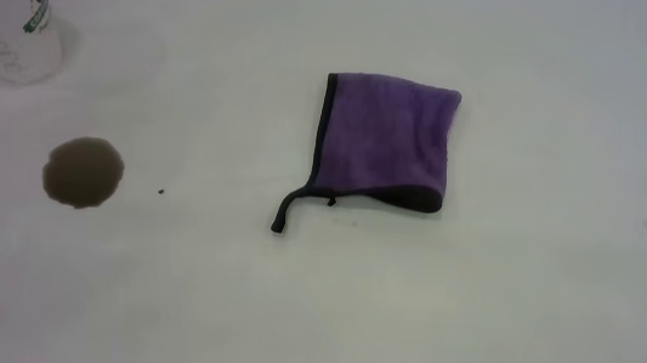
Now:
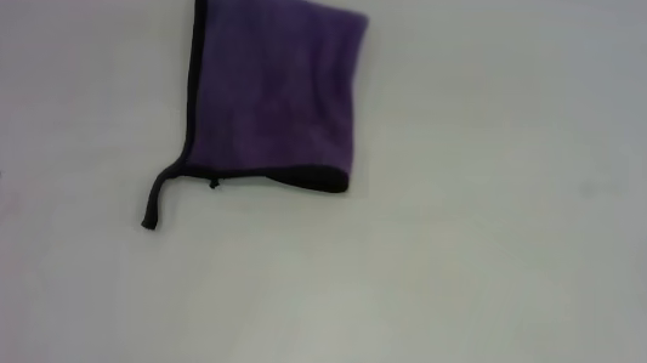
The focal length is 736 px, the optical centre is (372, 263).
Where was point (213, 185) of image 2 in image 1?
[330, 203]
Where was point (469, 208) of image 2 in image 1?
[545, 233]
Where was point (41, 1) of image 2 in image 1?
[212, 81]
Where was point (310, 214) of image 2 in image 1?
[408, 230]
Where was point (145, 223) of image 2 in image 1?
[273, 227]
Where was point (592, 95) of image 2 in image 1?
out of view
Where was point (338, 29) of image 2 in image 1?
[436, 100]
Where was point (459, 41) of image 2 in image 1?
[534, 115]
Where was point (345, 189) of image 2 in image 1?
[439, 209]
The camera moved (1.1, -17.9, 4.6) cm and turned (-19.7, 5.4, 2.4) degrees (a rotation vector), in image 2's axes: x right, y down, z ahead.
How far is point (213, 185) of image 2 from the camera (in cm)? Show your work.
Same point in image 1: (330, 203)
Lens distortion: small
Without the rotation = (330, 203) rotated by (19.7, -5.4, -2.4) degrees = (243, -69)
Parallax in y = -69 - 185 = -254 px
Pixels from centre = -69 - 263 = -332 px
Depth = (focal length * move down - pixels from centre * move ahead) / parallax = (736 * (-17.9) - (-332) * 4.6) / (-254) = (-13174.4 - (-1527.2)) / (-254) = -11647.2 / (-254) = 45.9 cm
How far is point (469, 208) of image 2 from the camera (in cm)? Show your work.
Same point in image 1: (545, 233)
Lens distortion: small
Without the rotation = (545, 233) rotated by (19.7, -5.4, -2.4) degrees = (476, -38)
Parallax in y = -38 - 208 = -246 px
Pixels from centre = -38 - 263 = -301 px
Depth = (focal length * move down - pixels from centre * move ahead) / parallax = (736 * (-17.9) - (-301) * 4.6) / (-246) = (-13174.4 - (-1384.6)) / (-246) = -11789.8 / (-246) = 47.9 cm
